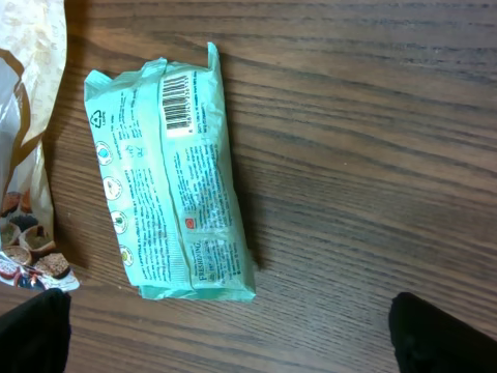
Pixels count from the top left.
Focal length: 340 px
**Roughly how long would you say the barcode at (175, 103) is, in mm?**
24mm

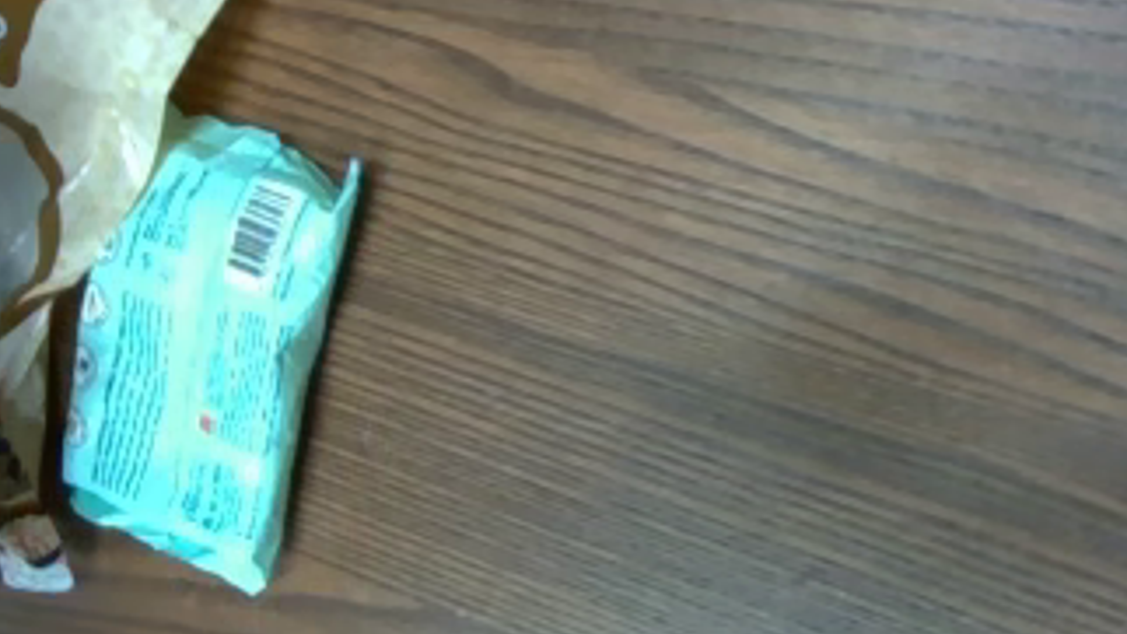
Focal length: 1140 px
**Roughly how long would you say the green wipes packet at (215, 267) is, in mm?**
124mm

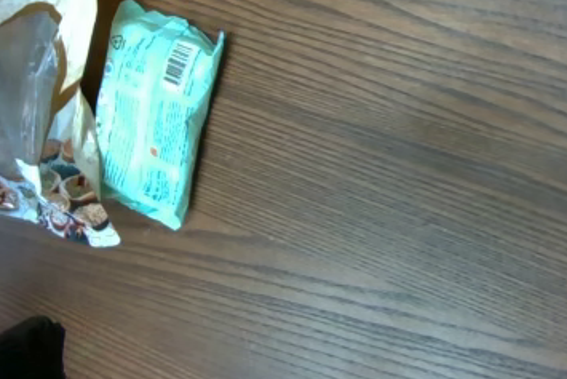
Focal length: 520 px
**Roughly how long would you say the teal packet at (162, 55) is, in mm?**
124mm

